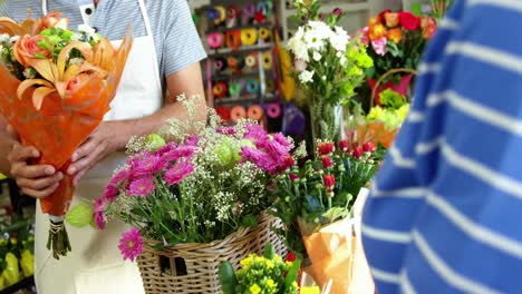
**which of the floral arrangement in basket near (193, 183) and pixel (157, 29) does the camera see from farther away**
Pixel (157, 29)

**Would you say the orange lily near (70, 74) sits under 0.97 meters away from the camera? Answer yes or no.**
No

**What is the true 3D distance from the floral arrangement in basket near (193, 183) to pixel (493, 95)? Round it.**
1.0 meters

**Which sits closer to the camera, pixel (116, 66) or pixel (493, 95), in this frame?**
Pixel (493, 95)

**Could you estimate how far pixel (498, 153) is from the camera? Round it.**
1.4 meters

